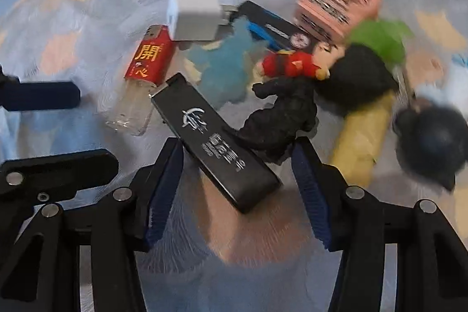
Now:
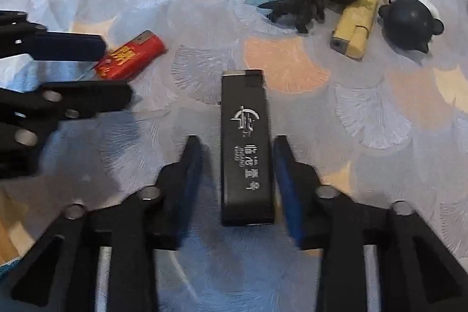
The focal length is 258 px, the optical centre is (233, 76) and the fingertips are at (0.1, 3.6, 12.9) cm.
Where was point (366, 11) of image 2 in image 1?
[378, 118]
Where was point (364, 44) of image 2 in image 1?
[369, 177]
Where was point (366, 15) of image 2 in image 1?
[377, 131]
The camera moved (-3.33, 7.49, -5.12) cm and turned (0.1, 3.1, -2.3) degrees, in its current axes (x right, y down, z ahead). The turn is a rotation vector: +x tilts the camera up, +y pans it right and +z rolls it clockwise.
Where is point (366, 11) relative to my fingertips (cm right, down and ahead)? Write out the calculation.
Match in image 1: (378, 118)
Lens distortion: too large to triangulate
Depth ≈ 16.8 cm
Right of the camera ≈ 9.9 cm
Down from the camera ≈ -4.8 cm
Offset = (right, down, depth) − fingertips = (9.9, -4.8, 16.8) − (0.1, 3.6, 12.9) = (9.8, -8.4, 3.9) cm
Is that point where the fingertips would close? no
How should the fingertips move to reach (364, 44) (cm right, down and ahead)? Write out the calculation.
Match in image 1: (369, 177)
Lens distortion: too large to triangulate
Depth ≈ 15.4 cm
Right of the camera ≈ 8.7 cm
Down from the camera ≈ -2.1 cm
Offset = (right, down, depth) − fingertips = (8.7, -2.1, 15.4) − (0.1, 3.6, 12.9) = (8.6, -5.7, 2.5) cm
Is that point where the fingertips would close? no
